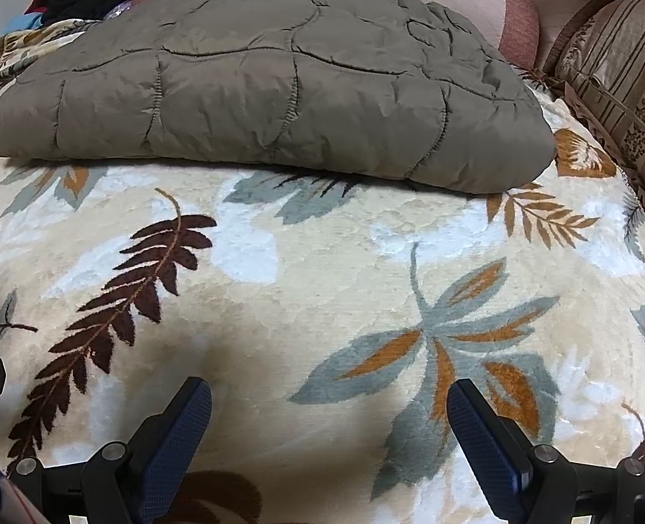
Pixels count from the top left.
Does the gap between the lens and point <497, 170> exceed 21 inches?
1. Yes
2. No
2.

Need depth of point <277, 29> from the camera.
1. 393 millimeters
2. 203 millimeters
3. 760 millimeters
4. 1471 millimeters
2.

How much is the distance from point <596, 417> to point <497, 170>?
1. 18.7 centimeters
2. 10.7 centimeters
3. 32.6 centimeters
1.

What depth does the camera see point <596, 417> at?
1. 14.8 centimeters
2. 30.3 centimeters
1.

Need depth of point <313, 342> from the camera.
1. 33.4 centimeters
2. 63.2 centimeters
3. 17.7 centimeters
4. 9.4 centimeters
3.

